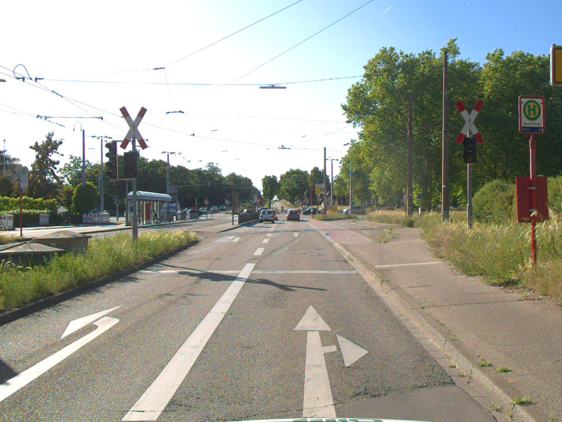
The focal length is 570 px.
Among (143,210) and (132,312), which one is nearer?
(132,312)

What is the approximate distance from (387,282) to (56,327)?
608 cm

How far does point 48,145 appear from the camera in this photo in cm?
6831

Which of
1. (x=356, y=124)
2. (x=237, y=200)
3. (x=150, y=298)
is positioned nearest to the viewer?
(x=150, y=298)

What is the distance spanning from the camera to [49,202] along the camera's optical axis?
59.9 meters

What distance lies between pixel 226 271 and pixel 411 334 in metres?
7.51

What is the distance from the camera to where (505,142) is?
5507 cm

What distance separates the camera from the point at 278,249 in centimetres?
2056

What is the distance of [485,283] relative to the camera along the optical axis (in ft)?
31.6

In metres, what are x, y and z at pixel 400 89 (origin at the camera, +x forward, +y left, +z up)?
(52.11, -11.10, 10.72)

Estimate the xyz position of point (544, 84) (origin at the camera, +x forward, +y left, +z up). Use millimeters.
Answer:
(8652, -4110, 1873)

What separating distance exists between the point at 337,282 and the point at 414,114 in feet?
148

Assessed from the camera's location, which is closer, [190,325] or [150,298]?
[190,325]

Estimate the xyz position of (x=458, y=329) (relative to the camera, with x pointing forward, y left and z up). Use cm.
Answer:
(648, -205, -131)

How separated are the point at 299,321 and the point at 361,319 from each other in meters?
0.90

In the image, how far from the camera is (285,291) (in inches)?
415

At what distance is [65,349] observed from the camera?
6.15 meters

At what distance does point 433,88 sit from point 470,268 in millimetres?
43775

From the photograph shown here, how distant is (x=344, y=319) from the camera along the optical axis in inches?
310

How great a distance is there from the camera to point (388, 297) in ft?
31.9

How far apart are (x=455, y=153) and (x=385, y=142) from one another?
22.7 feet

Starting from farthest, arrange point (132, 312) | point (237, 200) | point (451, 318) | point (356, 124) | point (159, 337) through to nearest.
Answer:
point (356, 124)
point (237, 200)
point (132, 312)
point (451, 318)
point (159, 337)

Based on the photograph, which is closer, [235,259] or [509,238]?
[509,238]
